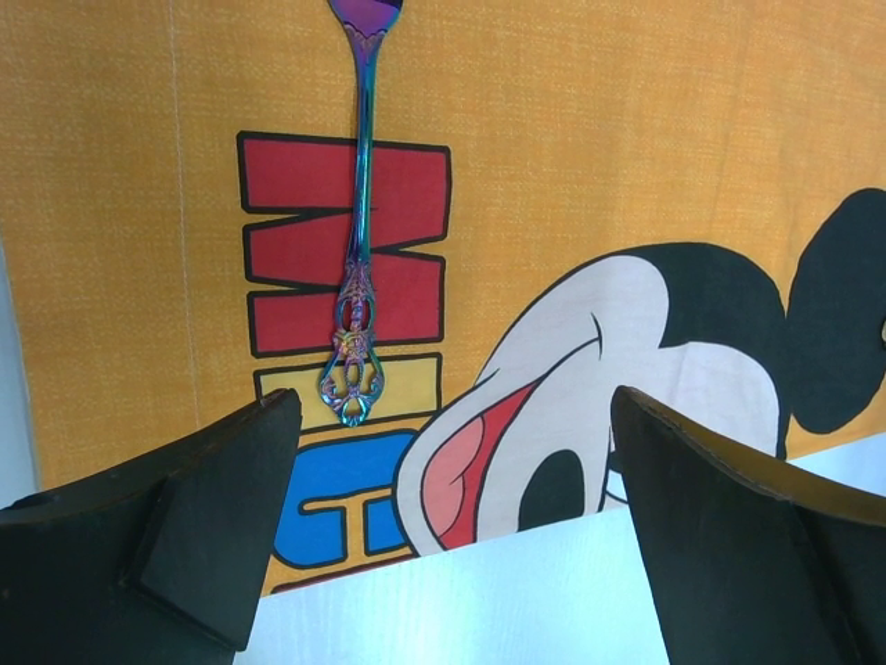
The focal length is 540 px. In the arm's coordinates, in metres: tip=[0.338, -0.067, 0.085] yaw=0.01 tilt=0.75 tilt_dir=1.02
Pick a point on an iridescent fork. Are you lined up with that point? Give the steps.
Iridescent fork: at (360, 207)
Going straight down, the gripper lands at: (377, 344)
Offset right in the picture ≈ -0.005 m
Offset up in the picture ≈ 0.052 m
Picture right, in the arm's axes = (cos(yaw), sin(yaw)) = (cos(0.01), sin(0.01)) = (1.000, 0.010)
Picture up, in the arm's axes = (-sin(yaw), cos(yaw)) = (-0.010, 1.000)
Move = offset right × picture right + offset up × picture up = -0.005 × (1.000, 0.010) + 0.052 × (-0.010, 1.000) = (-0.006, 0.052) m
Target = tip + move = (0.338, -0.067) + (-0.006, 0.052) = (0.332, -0.015) m
Length of the move = √((-0.006)² + 0.052²) = 0.052 m
Lined up (within 0.02 m)? 0.052 ≥ 0.02, so no
